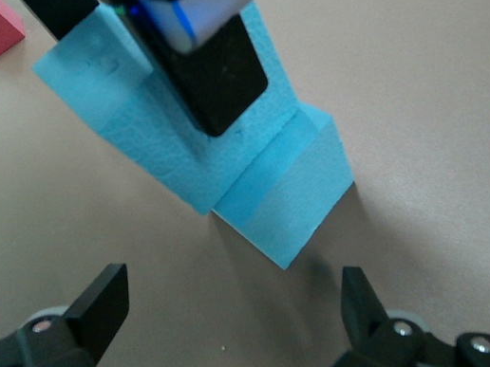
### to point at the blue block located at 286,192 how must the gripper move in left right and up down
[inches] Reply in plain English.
The move is 0.8 inches right and 1.6 inches up.

